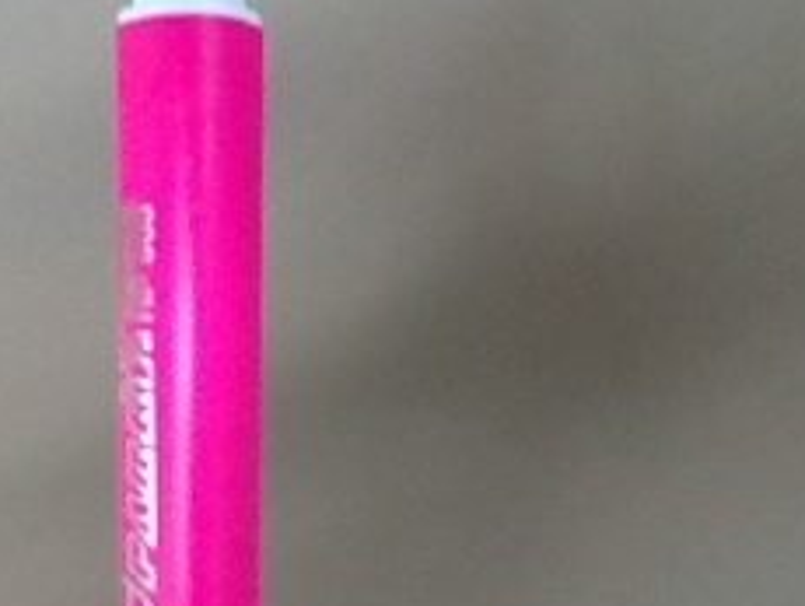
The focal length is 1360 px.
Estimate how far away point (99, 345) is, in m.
0.35
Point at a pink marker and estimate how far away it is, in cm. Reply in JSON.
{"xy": [187, 36], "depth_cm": 12.9}
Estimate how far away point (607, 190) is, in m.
0.33
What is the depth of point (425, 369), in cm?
34.9
